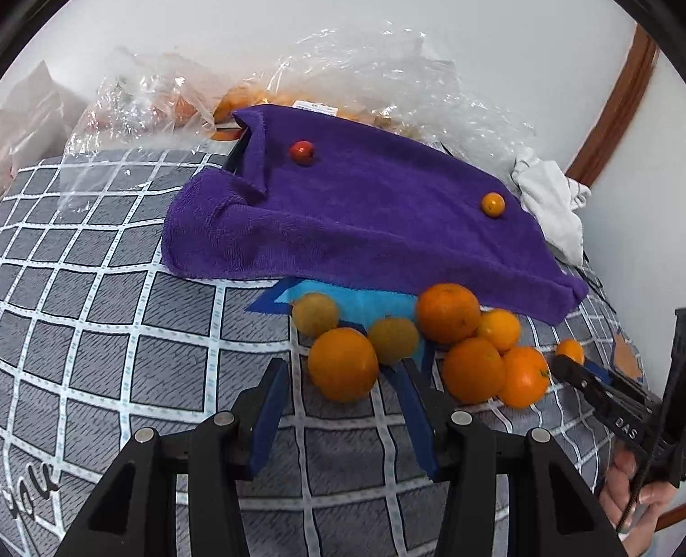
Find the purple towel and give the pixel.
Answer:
[369, 225]

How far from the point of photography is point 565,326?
9.14 inches

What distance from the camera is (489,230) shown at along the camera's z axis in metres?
0.287

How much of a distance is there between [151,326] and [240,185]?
99 mm

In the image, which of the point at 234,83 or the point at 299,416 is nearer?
the point at 299,416

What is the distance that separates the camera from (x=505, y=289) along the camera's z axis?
0.635ft

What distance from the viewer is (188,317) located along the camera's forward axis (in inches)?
4.97

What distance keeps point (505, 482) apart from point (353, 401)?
109 mm

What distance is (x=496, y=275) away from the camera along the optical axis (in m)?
0.181

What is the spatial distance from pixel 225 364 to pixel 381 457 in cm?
8.6

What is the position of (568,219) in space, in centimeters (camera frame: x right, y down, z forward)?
(32.9, -9.2, 30.1)

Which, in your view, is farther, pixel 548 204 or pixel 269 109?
pixel 548 204

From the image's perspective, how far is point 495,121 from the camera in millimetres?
358

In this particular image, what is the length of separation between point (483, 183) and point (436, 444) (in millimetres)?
361

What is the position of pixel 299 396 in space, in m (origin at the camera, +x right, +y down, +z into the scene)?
(-0.020, 0.055, 0.120)

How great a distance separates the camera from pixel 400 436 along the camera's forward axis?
12.0 centimetres

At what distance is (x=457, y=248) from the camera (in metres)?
0.238

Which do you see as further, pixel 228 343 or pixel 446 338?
pixel 446 338
